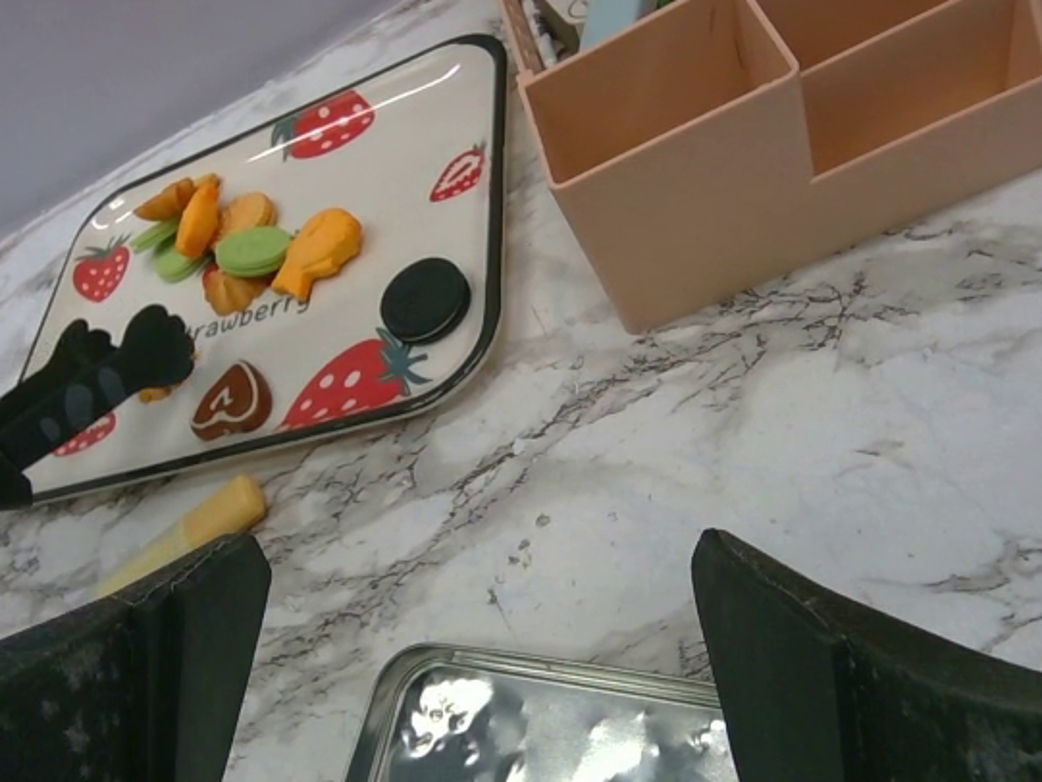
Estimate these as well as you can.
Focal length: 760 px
1. In a horizontally flipped copy of this photo, which side would the black round cookie at (424, 305) be on compared with the brown heart cookie at (235, 405), right or left?
left
2. Which side of the photo is the brown heart cookie at (235, 405) not on, right or left?
right
